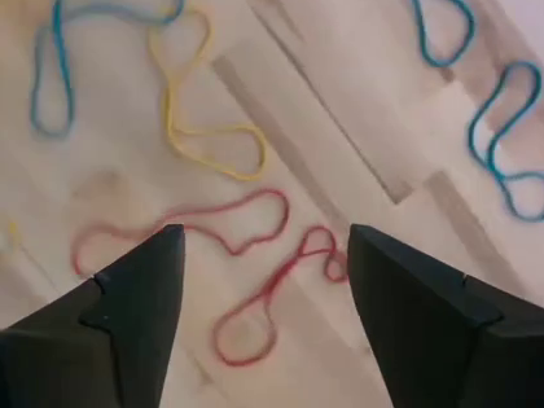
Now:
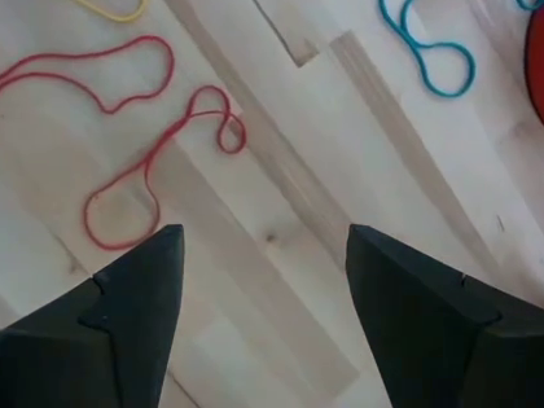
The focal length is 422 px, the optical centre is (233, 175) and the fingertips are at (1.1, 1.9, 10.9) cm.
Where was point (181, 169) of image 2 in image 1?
[294, 298]
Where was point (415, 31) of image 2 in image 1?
[501, 164]
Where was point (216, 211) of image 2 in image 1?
[324, 332]
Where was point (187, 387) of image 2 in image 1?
out of view
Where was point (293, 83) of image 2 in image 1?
[390, 218]
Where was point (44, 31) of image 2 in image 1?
[184, 192]
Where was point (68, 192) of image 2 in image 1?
[201, 320]
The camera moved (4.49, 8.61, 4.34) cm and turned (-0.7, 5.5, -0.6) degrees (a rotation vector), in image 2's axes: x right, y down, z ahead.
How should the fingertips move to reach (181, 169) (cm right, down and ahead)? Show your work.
Match in image 1: (294, 298)
Lens distortion: small
With the camera's turn undone = (294, 298) rotated by (0.7, -5.5, 0.6) degrees = (252, 292)
Parallax in y = 292 - 169 = 123 px
Pixels from centre = 292 - 175 = 117 px
Depth = (focal length * move down - pixels from centre * move ahead) / parallax = (422 * 8.61 - 117 * 4.34) / 123 = (3633.42 - 507.78) / 123 = 3125.64 / 123 = 25.4 cm
Right of the camera = (x - centre x) * depth / focal length = (181 - 233) * 25.4 / 422 = -3.1 cm
Down from the camera = (y - centre y) * depth / focal length = (169 - 175) * 25.4 / 422 = -0.4 cm
Offset = (right, down, depth) - fingertips = (-3.1, -0.4, 25.4) - (1.1, 1.9, 10.9) = (-4.2, -2.3, 14.5) cm
Between the fingers? no
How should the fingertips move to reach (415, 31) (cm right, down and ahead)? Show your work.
Match in image 1: (501, 164)
Lens distortion: small
With the camera's turn undone = (501, 164) rotated by (0.7, -5.5, 0.6) degrees = (447, 162)
Parallax in y = 162 - 31 = 131 px
Pixels from centre = 162 - 175 = -13 px
Depth = (focal length * move down - pixels from centre * move ahead) / parallax = (422 * 8.61 - (-13) * 4.34) / 131 = (3633.42 - (-56.42)) / 131 = 3689.84 / 131 = 28.2 cm
Right of the camera ≈ 12.3 cm
Down from the camera ≈ -9.7 cm
Offset = (right, down, depth) - fingertips = (12.3, -9.7, 28.2) - (1.1, 1.9, 10.9) = (11.2, -11.6, 17.3) cm
Between the fingers? no
